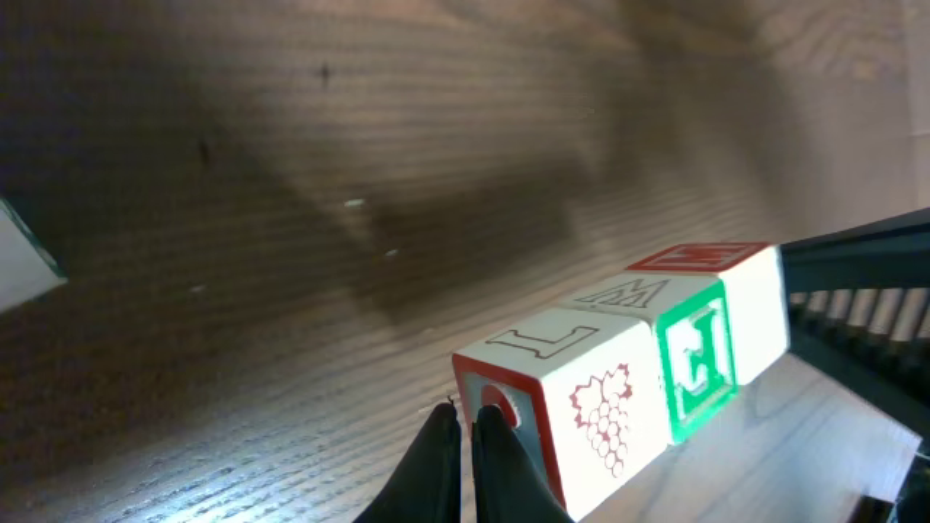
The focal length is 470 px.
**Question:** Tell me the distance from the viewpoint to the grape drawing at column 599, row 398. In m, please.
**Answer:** Close to 0.088m.

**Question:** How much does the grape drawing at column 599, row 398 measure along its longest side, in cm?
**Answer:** About 1.9cm.

